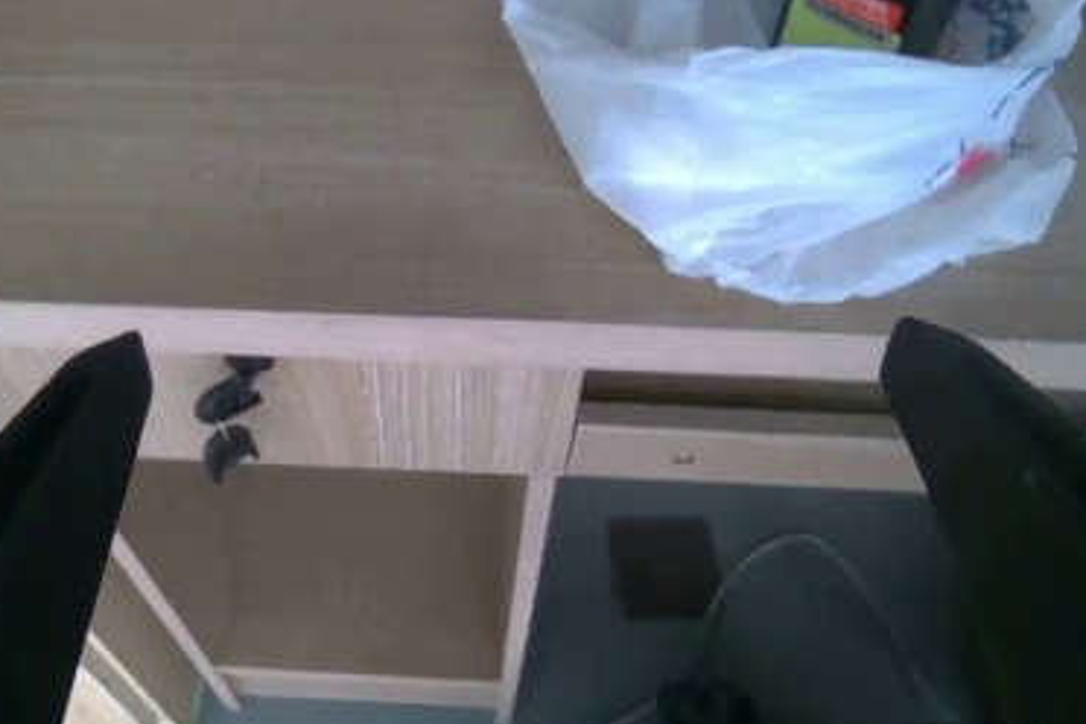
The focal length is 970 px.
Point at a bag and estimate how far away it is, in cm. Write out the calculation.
Location: (815, 167)
Opposite edges: (535, 80), (1046, 80)
Size in pixels = 1046 - 535 = 511 px
Real size ≈ 17.7 cm
Distance from the camera = focal length × real size / size in pixels = 970 × 17.7 / 511 = 33.6 cm
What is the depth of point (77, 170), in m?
0.412
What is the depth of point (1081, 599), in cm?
9.1
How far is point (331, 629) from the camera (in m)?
0.914
